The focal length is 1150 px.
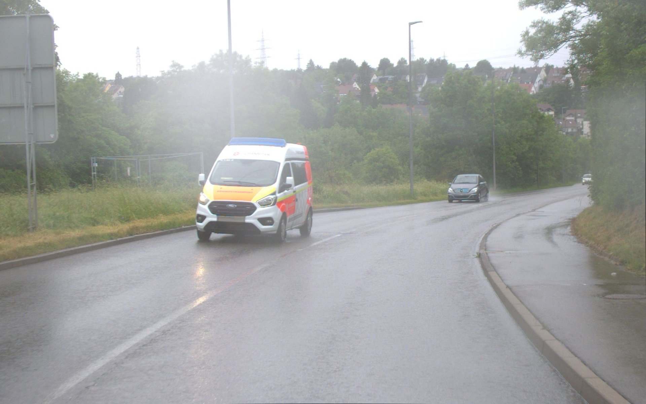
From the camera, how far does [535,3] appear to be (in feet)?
123

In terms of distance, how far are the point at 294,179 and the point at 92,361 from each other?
17500 mm

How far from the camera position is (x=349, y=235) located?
2971 centimetres

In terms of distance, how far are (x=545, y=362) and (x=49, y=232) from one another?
14.3 metres

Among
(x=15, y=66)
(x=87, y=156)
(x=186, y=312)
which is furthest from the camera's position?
(x=87, y=156)

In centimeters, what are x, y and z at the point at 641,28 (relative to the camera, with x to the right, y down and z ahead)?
(666, -350, 2397)

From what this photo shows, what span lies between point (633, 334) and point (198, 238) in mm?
16531

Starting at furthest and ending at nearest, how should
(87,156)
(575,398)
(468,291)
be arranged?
(87,156) > (468,291) > (575,398)

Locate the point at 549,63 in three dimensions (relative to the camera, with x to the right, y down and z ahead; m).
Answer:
(7.42, -4.34, 37.42)

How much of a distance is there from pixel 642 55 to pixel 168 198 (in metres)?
14.1

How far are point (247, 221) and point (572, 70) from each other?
16.0 meters

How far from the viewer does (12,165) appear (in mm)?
47482

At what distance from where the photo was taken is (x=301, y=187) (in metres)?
26.8

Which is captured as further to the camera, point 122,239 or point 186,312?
point 122,239

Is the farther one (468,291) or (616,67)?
(616,67)

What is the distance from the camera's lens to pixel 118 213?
90.9ft

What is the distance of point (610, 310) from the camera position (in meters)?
12.9

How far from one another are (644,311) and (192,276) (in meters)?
7.48

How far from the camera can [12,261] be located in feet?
59.1

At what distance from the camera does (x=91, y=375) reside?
8.91 m

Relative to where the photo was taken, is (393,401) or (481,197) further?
(481,197)

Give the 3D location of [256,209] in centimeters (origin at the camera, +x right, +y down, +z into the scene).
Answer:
(-146, 27, 2608)

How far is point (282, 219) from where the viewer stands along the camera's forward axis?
26047 mm
